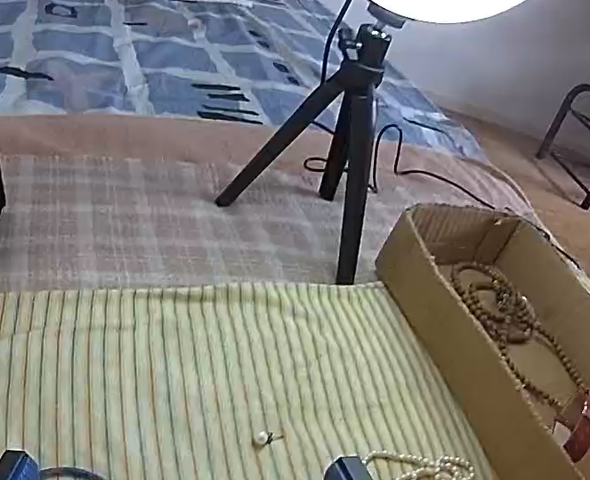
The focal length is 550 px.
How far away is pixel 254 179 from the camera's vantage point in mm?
523

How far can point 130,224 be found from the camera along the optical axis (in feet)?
1.356

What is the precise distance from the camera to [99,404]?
11.06 inches

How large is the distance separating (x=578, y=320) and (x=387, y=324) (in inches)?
7.66

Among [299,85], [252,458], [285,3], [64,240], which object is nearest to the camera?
[252,458]

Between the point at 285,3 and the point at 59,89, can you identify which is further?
the point at 285,3

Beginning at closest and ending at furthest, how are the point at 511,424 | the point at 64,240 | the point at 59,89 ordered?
the point at 511,424 < the point at 64,240 < the point at 59,89

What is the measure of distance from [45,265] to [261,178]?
0.236 meters

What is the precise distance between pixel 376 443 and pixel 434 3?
0.296m

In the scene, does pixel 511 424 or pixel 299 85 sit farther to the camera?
pixel 299 85

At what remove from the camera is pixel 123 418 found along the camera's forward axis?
28.1 cm

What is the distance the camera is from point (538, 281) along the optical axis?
19.44 inches

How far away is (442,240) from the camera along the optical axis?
1.595ft

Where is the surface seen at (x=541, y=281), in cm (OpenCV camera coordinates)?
(23.9, 3.1, 49.1)

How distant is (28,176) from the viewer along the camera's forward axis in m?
0.425

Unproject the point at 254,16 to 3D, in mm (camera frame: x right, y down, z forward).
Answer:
(-66, -469, 1086)

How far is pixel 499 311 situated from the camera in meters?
0.469

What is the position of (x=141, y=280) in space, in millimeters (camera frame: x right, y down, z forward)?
(-106, 27, 369)

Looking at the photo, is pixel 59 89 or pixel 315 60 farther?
pixel 315 60

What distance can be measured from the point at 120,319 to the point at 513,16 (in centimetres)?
203.6

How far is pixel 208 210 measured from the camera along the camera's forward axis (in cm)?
46.2

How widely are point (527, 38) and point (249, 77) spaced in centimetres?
163.5

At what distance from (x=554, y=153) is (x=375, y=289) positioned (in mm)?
1918
